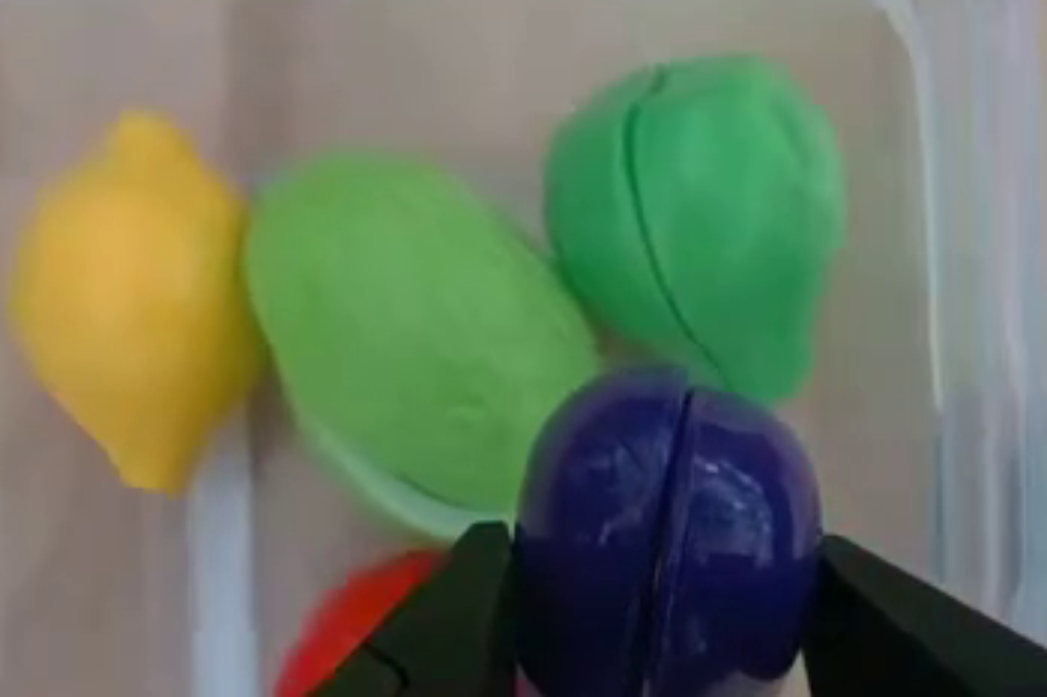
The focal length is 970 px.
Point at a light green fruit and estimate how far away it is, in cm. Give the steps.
Pixel: (432, 342)
Edge pixels: (308, 430), (509, 229)
Size in the image = √((509 - 308)² + (430 - 229)²) = 284 px
Physical size ≈ 4.5 cm
Distance from the camera = focal length × physical size / size in the image = 970 × 4.5 / 284 = 15.4 cm
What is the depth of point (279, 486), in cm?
19.1
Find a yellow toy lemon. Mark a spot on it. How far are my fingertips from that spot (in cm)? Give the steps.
Where the fingertips would meet: at (660, 576), depth ≈ 10.9 cm
Yellow toy lemon: at (133, 318), depth ≈ 15.3 cm
Forward = object depth - fingertip depth = 15.3 - 10.9 = 4.4 cm
Right of the fingertips ≈ -7.9 cm
Down from the fingertips ≈ -3.3 cm
Total distance = √(forward² + right² + down²) = √(4.4² + (-7.9)² + (-3.3)²) = 9.6 cm
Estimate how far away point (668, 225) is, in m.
0.145
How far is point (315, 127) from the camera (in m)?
0.195
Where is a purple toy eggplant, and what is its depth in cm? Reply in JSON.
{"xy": [671, 504], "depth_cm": 8.5}
